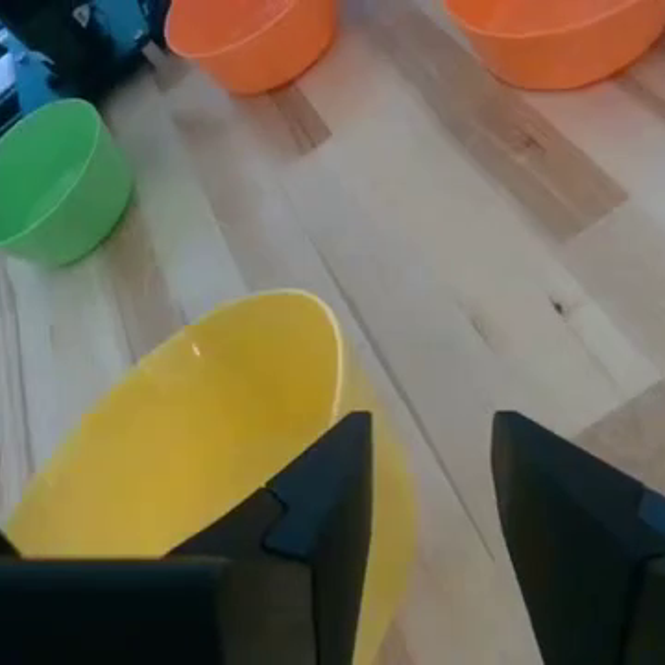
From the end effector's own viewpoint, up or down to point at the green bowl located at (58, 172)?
up

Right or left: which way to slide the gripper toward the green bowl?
left

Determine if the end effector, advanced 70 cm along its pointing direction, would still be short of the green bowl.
No.

